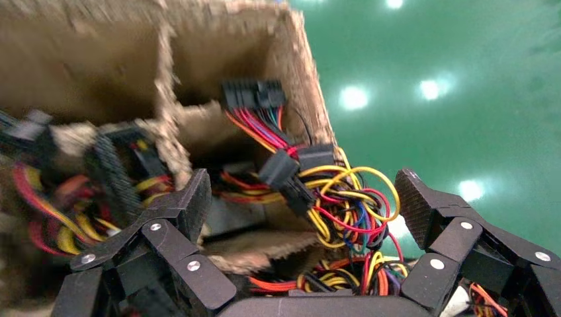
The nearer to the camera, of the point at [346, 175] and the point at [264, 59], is the point at [346, 175].
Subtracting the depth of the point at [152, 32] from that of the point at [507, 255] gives -10.8 centimetres.
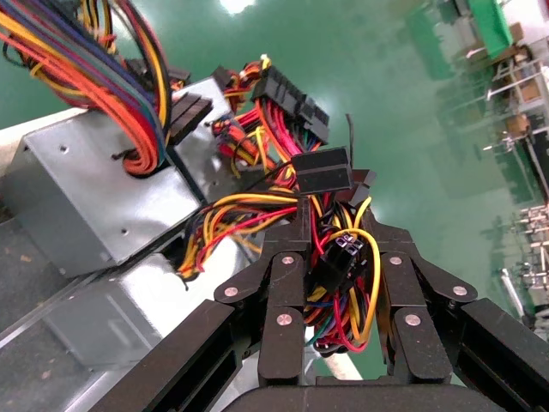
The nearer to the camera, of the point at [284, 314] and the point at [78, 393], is the point at [284, 314].
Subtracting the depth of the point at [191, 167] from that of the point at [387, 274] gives -10.6 centimetres.
